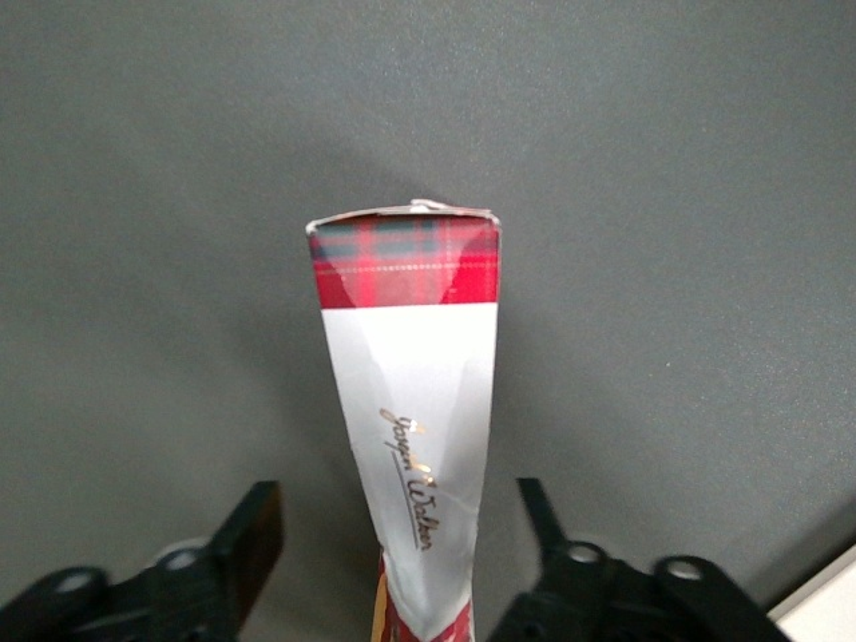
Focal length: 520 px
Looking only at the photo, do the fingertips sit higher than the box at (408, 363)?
No
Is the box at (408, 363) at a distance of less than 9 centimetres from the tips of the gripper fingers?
Yes
